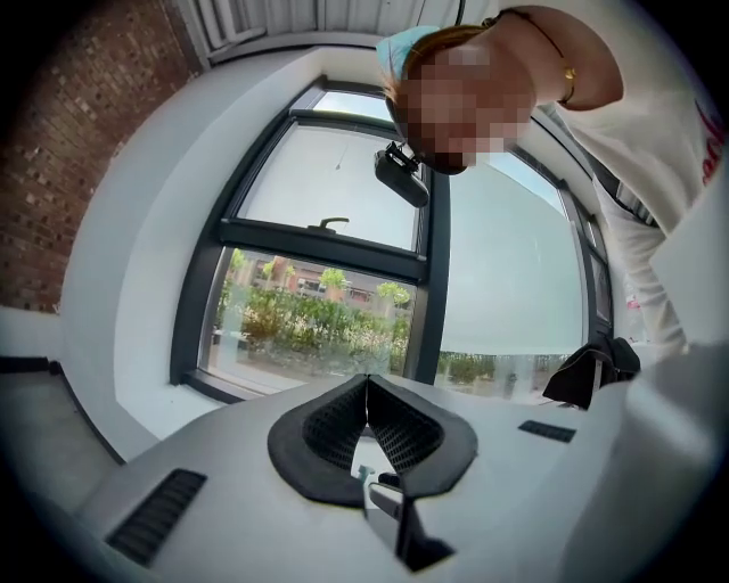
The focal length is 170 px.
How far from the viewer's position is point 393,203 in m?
0.711

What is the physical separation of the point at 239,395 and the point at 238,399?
0.55 inches

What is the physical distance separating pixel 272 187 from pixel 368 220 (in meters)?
0.475

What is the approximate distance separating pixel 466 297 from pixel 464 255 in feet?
0.636

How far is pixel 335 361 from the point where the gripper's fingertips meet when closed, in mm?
589

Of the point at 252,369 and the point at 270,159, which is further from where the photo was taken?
the point at 270,159

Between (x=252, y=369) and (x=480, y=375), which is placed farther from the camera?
(x=480, y=375)

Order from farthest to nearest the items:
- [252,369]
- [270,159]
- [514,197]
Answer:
[514,197] > [270,159] > [252,369]

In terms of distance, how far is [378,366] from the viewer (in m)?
0.647

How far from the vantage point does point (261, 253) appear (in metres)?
0.656

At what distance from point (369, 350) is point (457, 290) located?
0.443 m

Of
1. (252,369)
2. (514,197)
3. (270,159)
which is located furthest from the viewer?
(514,197)

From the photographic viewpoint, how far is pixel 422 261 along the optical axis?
2.101ft

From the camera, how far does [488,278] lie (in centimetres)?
71.5

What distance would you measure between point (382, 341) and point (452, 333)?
0.984 ft

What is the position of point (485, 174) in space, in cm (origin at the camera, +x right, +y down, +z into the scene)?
(78.6, -76.2, 86.1)

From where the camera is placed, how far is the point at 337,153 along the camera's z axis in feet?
2.406

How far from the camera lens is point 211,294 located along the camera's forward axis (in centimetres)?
59.8

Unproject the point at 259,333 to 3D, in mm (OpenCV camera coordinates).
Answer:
(-438, 174, 632)

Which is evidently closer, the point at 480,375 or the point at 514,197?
the point at 480,375

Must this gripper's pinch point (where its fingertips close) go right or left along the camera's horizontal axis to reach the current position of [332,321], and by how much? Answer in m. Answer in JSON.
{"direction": "left", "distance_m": 0.139}

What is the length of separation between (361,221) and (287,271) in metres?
0.369

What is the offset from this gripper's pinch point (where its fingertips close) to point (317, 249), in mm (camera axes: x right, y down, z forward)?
(-187, -206, 504)

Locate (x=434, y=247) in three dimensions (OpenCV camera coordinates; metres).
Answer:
(0.263, -0.166, 0.619)

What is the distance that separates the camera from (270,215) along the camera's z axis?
640 mm

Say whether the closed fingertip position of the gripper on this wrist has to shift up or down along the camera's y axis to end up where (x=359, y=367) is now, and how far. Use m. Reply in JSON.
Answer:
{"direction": "down", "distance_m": 0.248}

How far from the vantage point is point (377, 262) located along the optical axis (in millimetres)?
632
